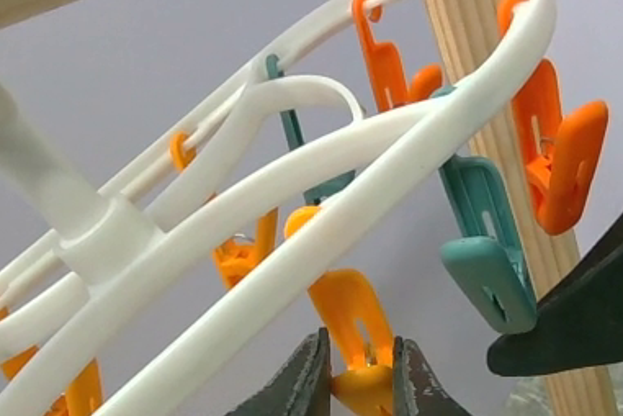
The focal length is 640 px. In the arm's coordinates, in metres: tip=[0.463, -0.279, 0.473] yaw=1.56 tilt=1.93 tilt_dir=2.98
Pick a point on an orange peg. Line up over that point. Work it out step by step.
Orange peg: pixel (357, 346)
Spot straight below the gripper: (364, 352)
Offset right in the picture ≈ -0.005 m
Offset up in the picture ≈ 0.011 m
Picture right, in the arm's axes = (cos(yaw), sin(yaw)) = (cos(1.56), sin(1.56)) = (0.011, 1.000)
Picture up, in the arm's axes = (-sin(yaw), cos(yaw)) = (-1.000, 0.011)
Move = offset right · picture right + offset up · picture up = -0.005 · (0.011, 1.000) + 0.011 · (-1.000, 0.011) = (-0.011, -0.005) m
Goal = tip + move = (0.463, -0.279) + (-0.011, -0.005) = (0.452, -0.284) m
Length of the move = √((-0.011)² + (-0.005)²) = 0.012 m
Lined up before moving (within 0.02 m)? 0.012 < 0.02, so yes
